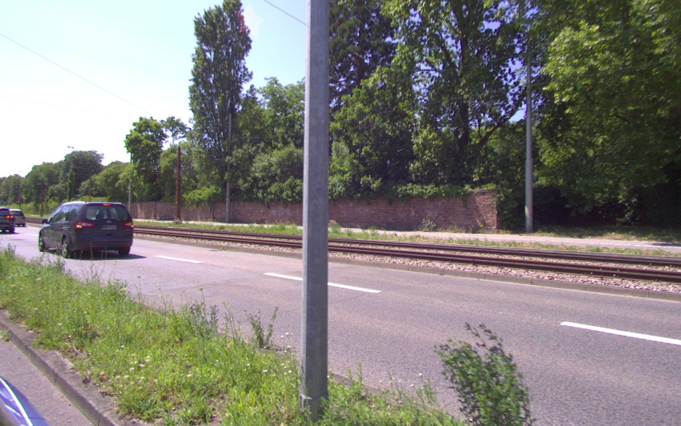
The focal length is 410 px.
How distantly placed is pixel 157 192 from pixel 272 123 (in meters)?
18.4

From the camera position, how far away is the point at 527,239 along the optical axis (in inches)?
783

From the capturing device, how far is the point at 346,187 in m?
28.6

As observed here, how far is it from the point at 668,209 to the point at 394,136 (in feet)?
51.3

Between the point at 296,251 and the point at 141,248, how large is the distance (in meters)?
5.36

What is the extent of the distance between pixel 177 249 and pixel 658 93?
2109cm

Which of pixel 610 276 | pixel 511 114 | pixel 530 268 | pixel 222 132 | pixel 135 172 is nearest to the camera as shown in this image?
pixel 610 276

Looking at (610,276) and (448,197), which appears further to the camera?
(448,197)

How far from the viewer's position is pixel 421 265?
1137 cm

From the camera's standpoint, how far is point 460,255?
554 inches

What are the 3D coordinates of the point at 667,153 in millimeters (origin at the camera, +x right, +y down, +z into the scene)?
(14325, -2530, 17770)

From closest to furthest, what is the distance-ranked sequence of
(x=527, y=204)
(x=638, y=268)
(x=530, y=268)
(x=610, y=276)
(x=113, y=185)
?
(x=610, y=276), (x=530, y=268), (x=638, y=268), (x=527, y=204), (x=113, y=185)

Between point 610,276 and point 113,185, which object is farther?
point 113,185

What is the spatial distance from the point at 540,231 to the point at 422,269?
13.9 metres

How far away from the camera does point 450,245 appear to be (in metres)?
17.7

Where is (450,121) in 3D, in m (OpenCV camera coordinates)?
(6.70, -5.38, 24.52)

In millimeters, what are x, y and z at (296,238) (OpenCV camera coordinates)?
(-2605, 1434, 23932)

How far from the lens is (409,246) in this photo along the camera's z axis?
60.7 ft

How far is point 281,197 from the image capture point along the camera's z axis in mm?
33438

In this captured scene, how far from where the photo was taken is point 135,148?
49585 mm

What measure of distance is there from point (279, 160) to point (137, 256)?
22080 mm

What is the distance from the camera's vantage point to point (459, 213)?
22939 millimetres
